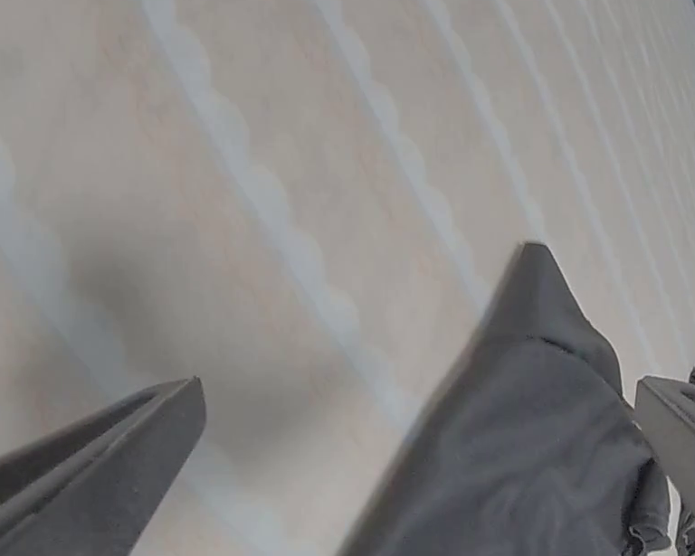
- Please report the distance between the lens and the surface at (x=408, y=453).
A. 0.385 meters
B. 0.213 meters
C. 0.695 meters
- B
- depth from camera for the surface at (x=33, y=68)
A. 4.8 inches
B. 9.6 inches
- A
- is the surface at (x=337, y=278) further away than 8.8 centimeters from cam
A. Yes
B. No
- A
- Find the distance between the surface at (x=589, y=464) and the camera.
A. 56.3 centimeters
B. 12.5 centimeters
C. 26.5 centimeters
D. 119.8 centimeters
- C
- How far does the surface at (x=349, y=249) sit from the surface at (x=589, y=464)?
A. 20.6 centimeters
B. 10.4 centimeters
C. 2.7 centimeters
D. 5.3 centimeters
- A
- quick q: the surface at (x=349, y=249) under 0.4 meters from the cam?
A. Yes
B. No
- A
